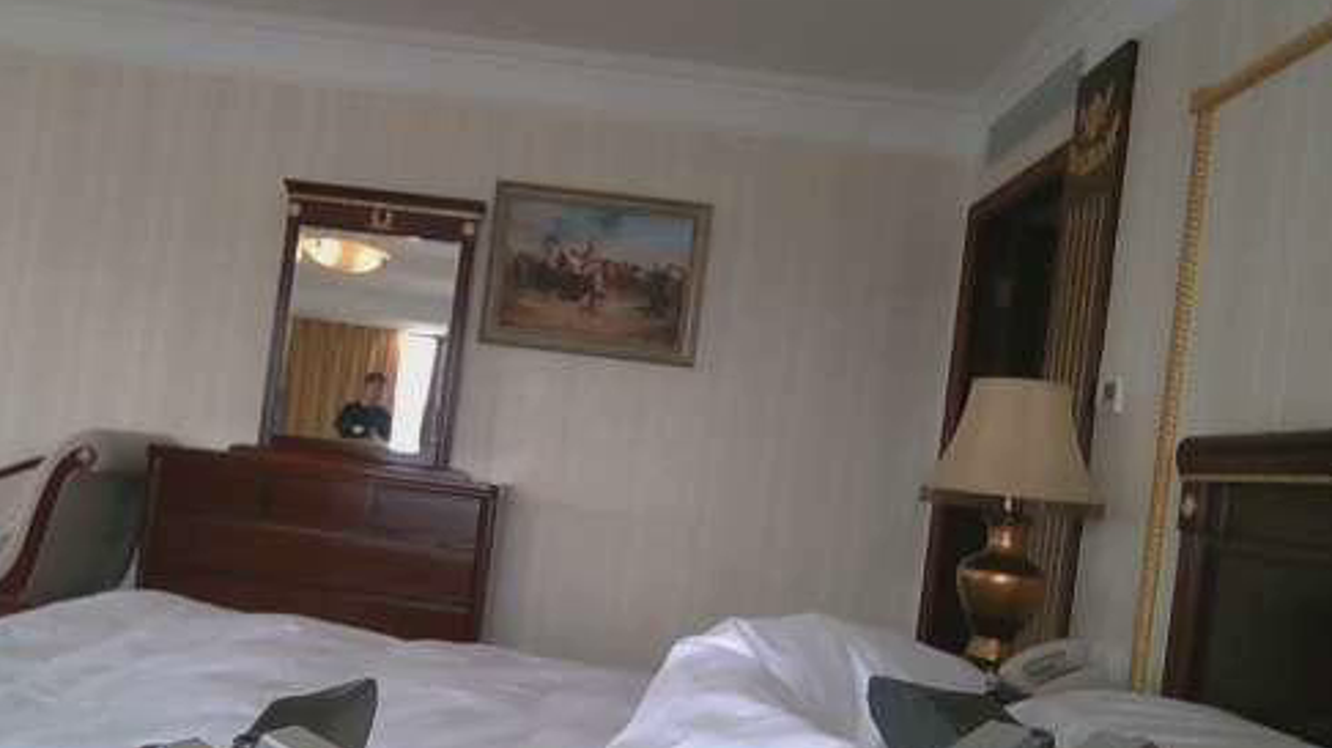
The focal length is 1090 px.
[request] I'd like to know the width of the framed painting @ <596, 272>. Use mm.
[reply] 751 mm.
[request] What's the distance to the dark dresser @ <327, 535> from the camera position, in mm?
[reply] 3464 mm.
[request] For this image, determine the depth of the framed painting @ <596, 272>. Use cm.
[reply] 390.4 cm.
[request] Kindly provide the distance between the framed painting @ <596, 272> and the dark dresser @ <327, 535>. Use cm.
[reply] 133.9 cm.
